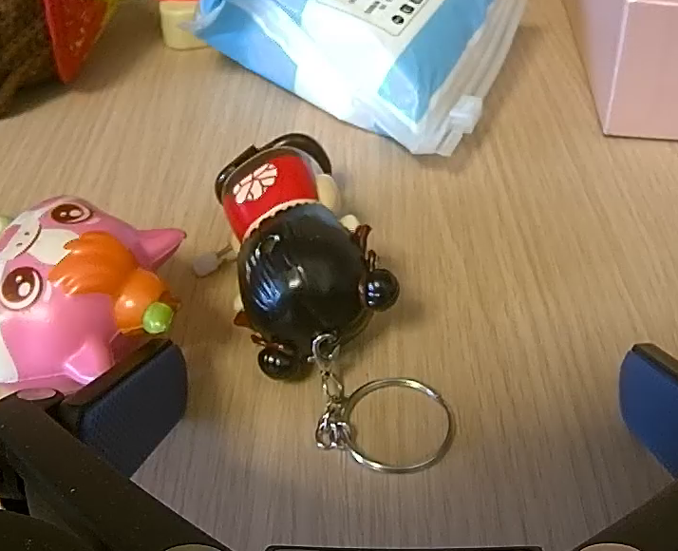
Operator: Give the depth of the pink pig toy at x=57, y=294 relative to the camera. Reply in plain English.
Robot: In this image, the depth of the pink pig toy at x=57, y=294 is roughly 0.128 metres.
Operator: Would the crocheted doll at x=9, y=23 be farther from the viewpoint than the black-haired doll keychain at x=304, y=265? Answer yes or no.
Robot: yes
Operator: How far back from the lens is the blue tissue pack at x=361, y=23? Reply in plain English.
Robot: The camera is separated from the blue tissue pack at x=361, y=23 by 0.208 metres.
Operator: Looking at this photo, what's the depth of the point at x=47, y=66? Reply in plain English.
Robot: Seen from the camera, the point at x=47, y=66 lies at a depth of 0.236 metres.
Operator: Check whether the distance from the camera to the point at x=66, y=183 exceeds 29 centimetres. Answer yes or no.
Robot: no
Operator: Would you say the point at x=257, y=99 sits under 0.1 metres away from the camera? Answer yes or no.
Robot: no
